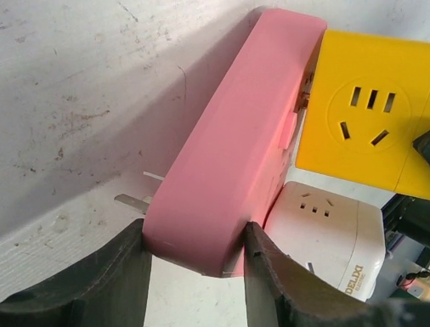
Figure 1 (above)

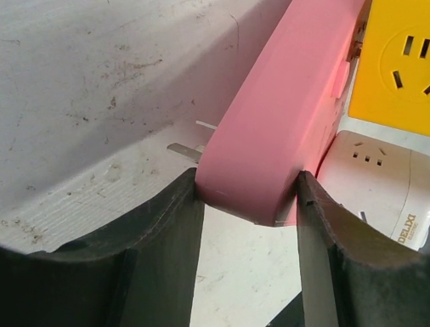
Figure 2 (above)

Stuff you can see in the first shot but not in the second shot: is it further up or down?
up
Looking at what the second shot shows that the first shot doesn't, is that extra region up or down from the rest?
down
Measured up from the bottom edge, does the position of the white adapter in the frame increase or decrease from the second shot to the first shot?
decrease
